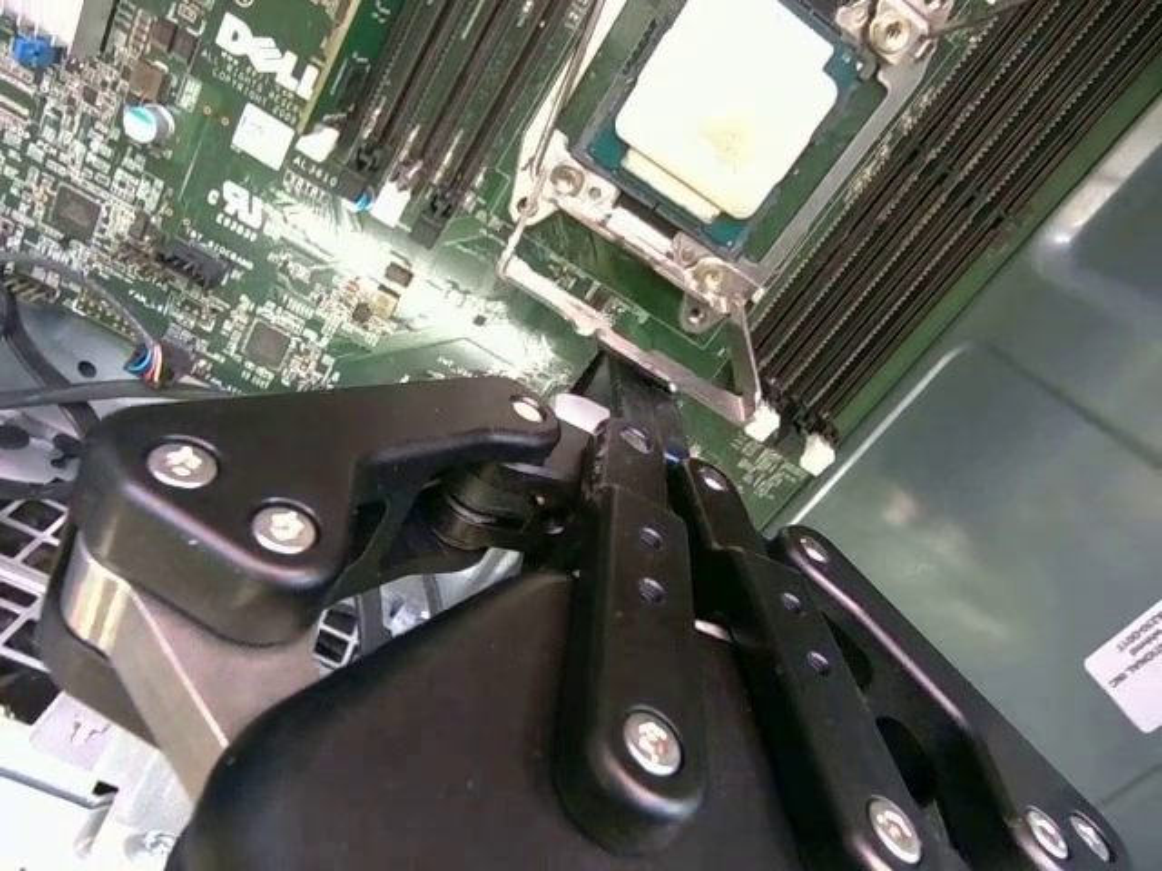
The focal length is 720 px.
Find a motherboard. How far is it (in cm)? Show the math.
Position in the image: (748, 198)
Opposite edges: (60, 262), (1001, 262)
Size in the image = 1001 - 60 = 941 px
Real size: about 26.5 cm
Depth = focal length * real size / size in the image = 720 * 26.5 / 941 = 20.3 cm
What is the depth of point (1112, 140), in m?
0.18
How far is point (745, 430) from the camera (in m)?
0.21
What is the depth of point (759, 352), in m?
0.21
